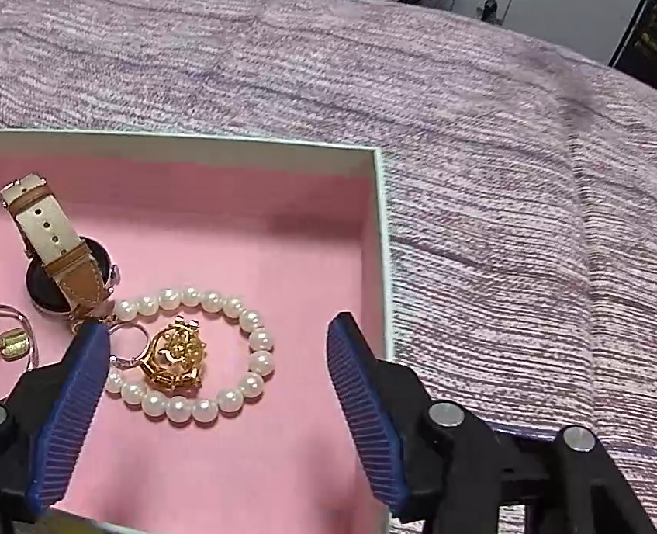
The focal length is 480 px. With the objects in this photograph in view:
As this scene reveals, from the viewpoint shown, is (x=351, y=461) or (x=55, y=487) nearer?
(x=55, y=487)

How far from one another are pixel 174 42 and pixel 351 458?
0.289m

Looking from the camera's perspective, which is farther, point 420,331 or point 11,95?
point 11,95

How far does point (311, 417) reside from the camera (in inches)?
6.72

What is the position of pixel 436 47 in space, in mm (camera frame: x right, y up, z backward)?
(88, 159, -326)

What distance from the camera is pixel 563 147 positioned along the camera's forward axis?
0.273 meters

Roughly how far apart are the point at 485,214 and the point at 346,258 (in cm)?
8.0

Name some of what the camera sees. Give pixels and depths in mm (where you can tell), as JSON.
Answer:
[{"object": "pearl bracelet", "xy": [198, 403]}, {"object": "gold ornament", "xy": [174, 357], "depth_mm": 170}, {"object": "pink-lined box", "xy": [375, 223], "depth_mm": 173}, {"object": "tan strap", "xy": [58, 240], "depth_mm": 144}]

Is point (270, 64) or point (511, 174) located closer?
point (511, 174)

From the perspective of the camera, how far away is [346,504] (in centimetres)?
15.4

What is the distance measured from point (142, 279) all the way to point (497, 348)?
0.157m

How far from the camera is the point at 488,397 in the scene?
18.4 cm

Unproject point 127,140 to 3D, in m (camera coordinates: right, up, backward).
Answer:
(-0.083, 0.052, -0.180)

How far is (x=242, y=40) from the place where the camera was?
0.989 feet

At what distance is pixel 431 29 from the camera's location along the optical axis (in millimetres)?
341

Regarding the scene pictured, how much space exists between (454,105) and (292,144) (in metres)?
0.148

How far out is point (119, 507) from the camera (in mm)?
142

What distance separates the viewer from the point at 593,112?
0.999 feet
